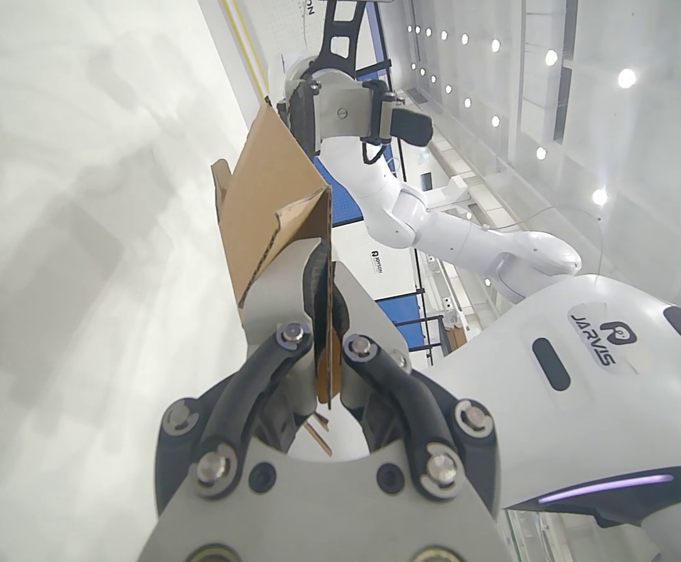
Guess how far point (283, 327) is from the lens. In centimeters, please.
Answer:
Its depth is about 8.9 cm.
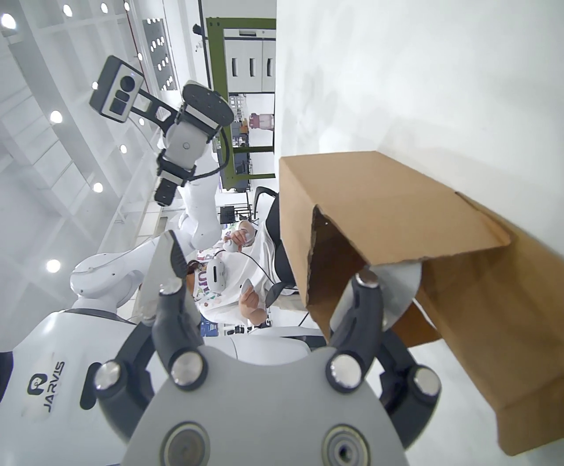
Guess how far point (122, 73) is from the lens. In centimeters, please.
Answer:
Its depth is about 22.0 cm.
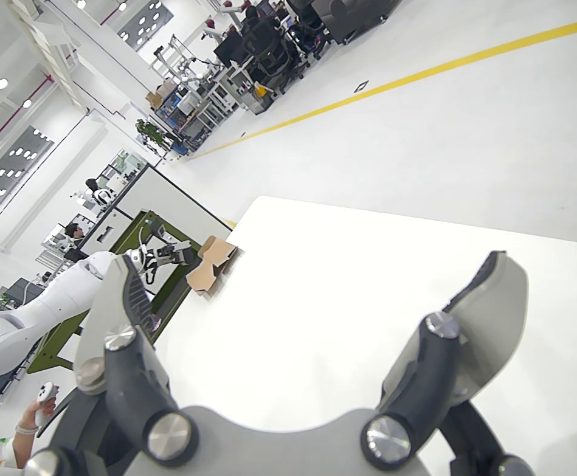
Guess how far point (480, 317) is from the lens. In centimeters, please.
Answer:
Its depth is about 7.6 cm.
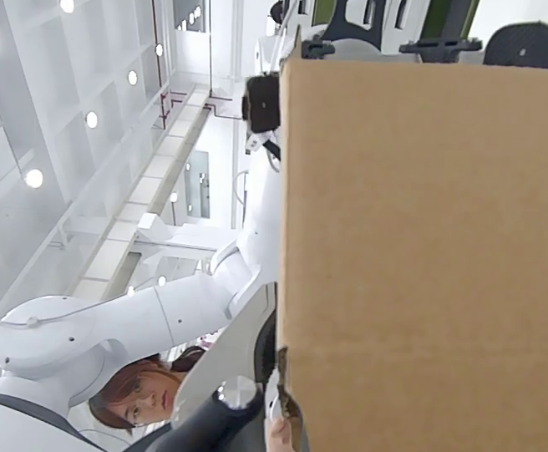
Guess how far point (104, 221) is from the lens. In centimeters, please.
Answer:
Its depth is about 578.6 cm.
